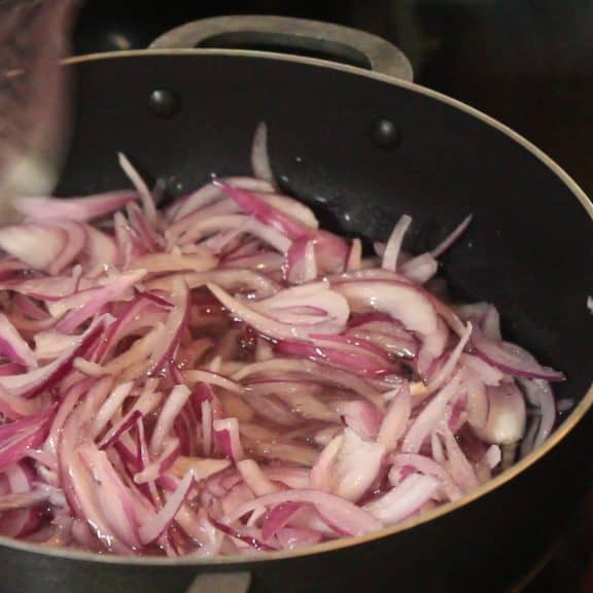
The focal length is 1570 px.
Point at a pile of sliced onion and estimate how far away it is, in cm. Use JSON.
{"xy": [174, 379], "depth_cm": 56.4}
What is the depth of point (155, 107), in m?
0.650
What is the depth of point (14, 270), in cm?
62.1
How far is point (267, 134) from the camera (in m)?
0.654
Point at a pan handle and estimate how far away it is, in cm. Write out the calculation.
Position in the image: (289, 40)
Edges: (154, 40), (410, 61)
Size in pixels = sqrt((410 - 154)^2 + (61 - 40)^2) = 257 px
Actual size ≈ 10.4 cm
Distance from the camera = focal length * actual size / size in pixels = 1570 * 10.4 / 257 = 63.5 cm
